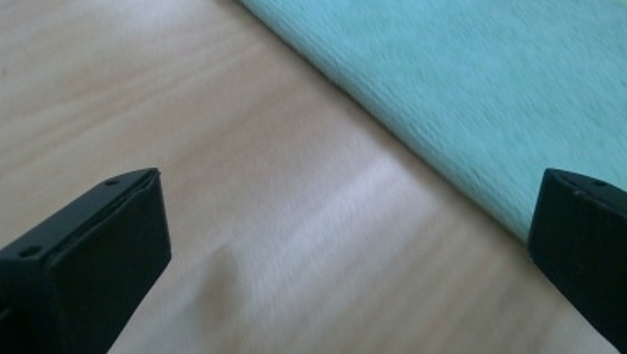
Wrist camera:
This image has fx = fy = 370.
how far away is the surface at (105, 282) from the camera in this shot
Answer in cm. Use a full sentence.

The z-distance from the camera to the surface at (105, 282) is 6.5 cm.

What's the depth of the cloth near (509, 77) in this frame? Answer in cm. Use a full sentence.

In this image, the depth of the cloth near (509, 77) is roughly 14.7 cm.

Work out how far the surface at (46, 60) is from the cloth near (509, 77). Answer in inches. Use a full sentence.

Measured in 3D, the distance from the surface at (46, 60) to the cloth near (509, 77) is 7.6 in.

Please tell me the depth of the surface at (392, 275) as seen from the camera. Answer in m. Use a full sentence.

The distance between the lens and the surface at (392, 275) is 0.116 m.

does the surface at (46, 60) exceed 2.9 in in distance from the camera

yes

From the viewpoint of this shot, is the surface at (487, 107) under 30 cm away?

yes

